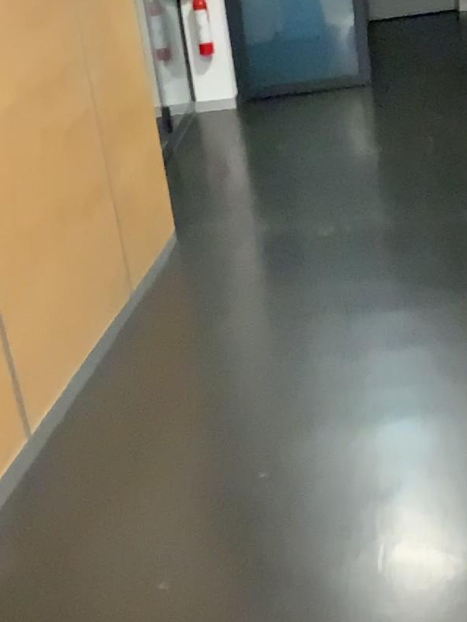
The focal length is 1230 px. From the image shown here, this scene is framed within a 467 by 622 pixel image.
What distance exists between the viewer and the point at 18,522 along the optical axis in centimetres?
333

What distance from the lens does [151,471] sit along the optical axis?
11.7 feet

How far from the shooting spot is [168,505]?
3.32m

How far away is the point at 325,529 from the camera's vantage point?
3.04 m

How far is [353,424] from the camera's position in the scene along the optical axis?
3663 millimetres
